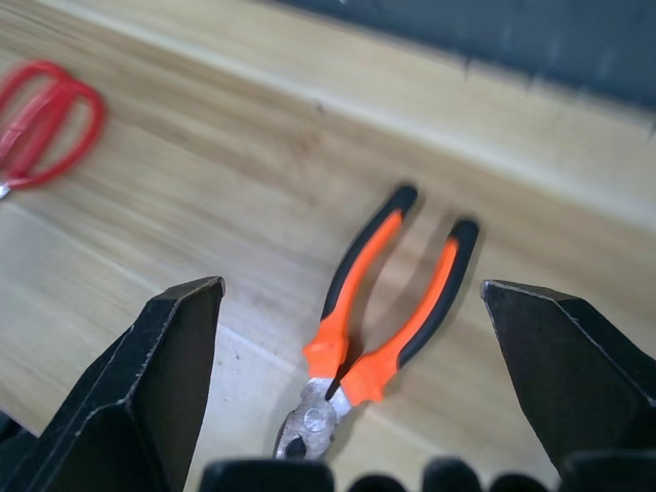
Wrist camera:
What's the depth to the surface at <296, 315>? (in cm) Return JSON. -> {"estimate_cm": 20.4}
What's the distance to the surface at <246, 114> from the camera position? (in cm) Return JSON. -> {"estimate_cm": 24.1}
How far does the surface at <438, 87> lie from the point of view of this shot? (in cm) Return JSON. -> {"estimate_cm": 22.6}
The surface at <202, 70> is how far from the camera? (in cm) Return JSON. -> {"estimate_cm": 25.6}
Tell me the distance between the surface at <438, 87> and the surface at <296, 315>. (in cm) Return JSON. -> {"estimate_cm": 14.7}
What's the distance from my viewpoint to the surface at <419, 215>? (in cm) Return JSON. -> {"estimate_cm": 20.8}
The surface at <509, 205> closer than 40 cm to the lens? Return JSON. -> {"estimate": true}
